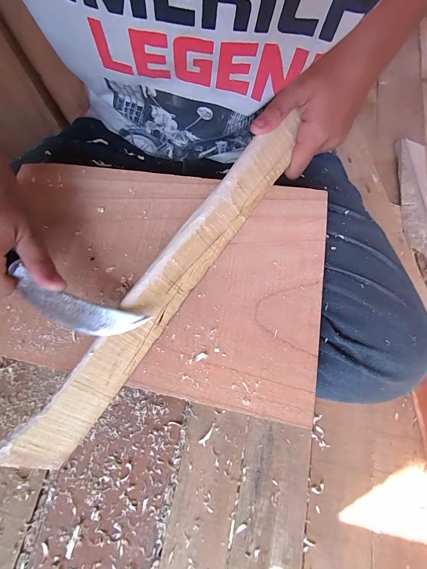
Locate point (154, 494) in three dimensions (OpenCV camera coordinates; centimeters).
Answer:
(-8.2, 29.0, 41.1)

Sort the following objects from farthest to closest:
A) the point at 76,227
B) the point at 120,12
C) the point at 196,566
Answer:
the point at 196,566
the point at 76,227
the point at 120,12

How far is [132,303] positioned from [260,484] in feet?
1.15

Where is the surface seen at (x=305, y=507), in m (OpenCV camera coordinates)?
(0.123, 0.299, 0.404)

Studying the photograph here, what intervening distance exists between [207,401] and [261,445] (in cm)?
26.0

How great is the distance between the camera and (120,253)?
27.0cm

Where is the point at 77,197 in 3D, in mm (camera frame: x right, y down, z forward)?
(-142, -91, 292)

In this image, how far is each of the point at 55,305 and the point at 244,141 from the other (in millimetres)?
258

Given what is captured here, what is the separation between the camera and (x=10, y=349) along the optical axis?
247mm

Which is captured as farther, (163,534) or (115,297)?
(163,534)

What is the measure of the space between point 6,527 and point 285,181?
0.56m

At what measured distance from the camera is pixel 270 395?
0.22 metres

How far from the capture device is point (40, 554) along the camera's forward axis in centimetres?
39.0

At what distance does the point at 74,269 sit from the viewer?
26.9cm

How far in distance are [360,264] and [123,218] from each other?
0.23m

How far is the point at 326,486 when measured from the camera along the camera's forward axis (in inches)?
16.14

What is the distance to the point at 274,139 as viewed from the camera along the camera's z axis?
26.7 cm

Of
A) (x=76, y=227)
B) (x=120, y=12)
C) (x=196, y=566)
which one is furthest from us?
(x=196, y=566)

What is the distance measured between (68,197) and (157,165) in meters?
0.12

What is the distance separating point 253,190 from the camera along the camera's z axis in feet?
0.87

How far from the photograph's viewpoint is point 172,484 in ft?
1.36

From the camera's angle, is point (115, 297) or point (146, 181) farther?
point (146, 181)

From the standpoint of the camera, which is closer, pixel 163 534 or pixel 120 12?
pixel 120 12
